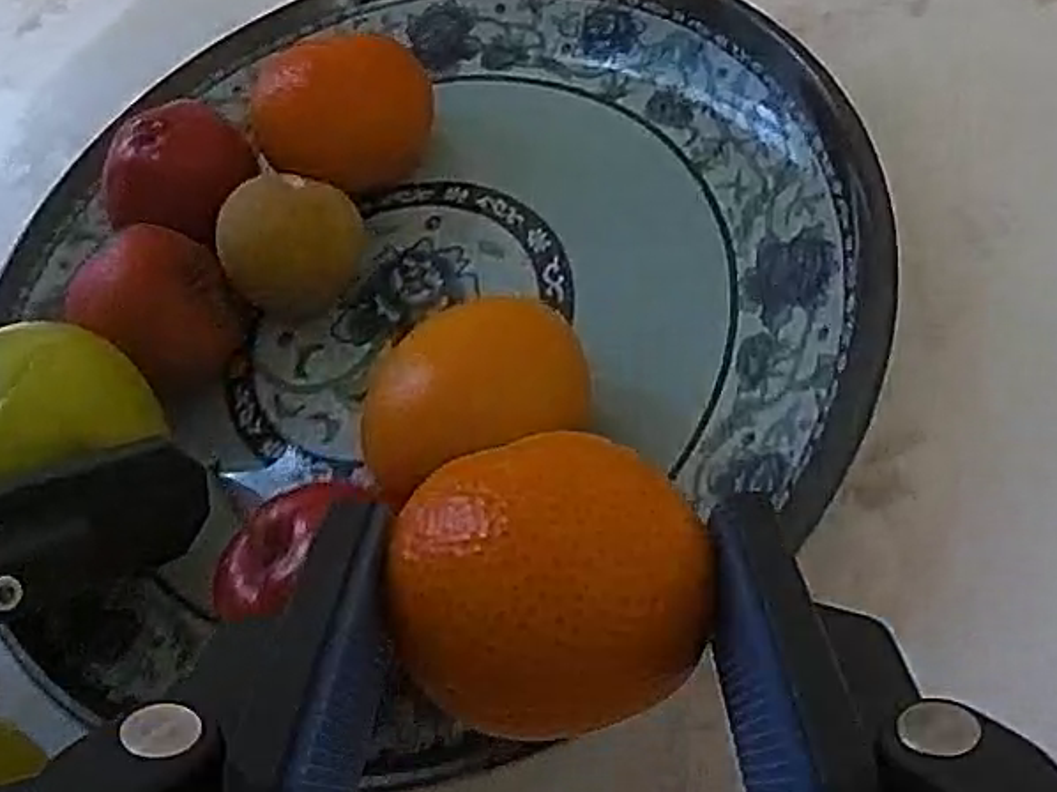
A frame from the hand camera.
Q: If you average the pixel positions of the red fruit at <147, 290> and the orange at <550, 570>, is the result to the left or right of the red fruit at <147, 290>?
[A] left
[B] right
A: [B]
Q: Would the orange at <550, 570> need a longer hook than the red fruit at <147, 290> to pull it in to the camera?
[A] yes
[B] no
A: [B]
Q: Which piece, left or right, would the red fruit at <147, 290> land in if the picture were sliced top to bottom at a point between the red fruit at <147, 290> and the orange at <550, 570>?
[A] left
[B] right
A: [A]
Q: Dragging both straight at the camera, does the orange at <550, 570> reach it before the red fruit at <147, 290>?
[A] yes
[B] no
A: [A]
